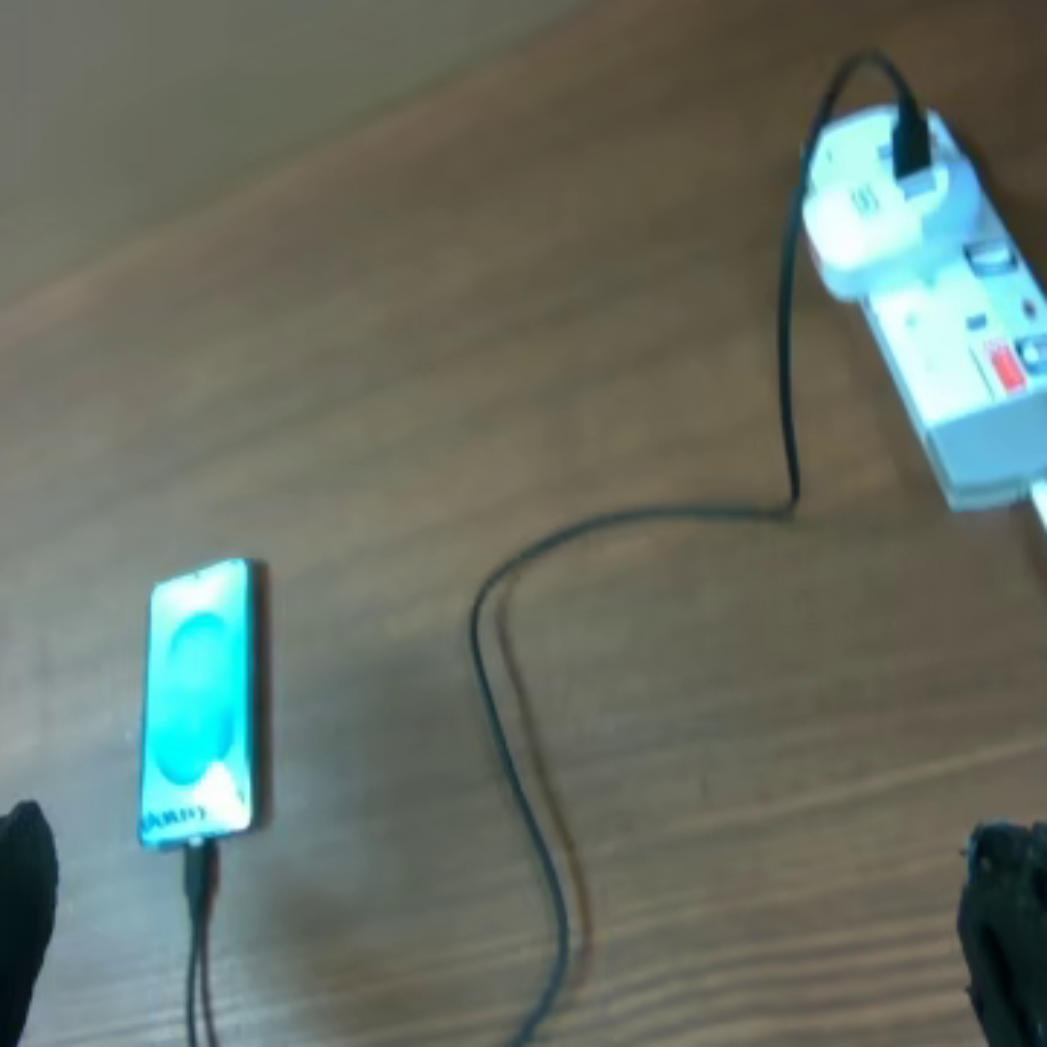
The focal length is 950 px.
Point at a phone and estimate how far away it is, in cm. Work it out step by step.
Location: (207, 641)
Edges: (203, 568), (203, 839)
Size in pixels = 839 - 568 = 271 px
Actual size ≈ 14.6 cm
Depth = focal length · actual size / size in pixels = 950 · 14.6 / 271 = 51.2 cm
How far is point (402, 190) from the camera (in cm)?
61.0
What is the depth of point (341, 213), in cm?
62.4
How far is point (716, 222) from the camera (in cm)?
50.0
